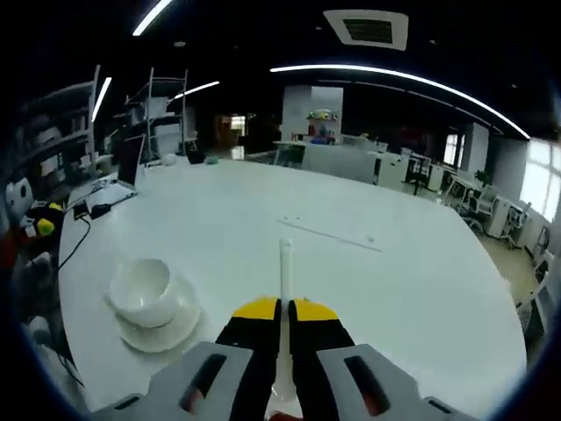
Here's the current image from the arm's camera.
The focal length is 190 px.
**Question:** Next: depth of point [256, 174] minus depth of point [372, 278]. Tell me briefly.
**Answer:** It's 618mm deeper.

**Question:** What's the as-the-crow-flies distance from the white table near [351, 281] to point [368, 173]? Tell me briefly.
**Answer:** Roughly 826mm in a straight line.

**Question:** Given 600mm, is the white table near [351, 281] nearer the camera than that? Return a boolean.
**Answer:** true

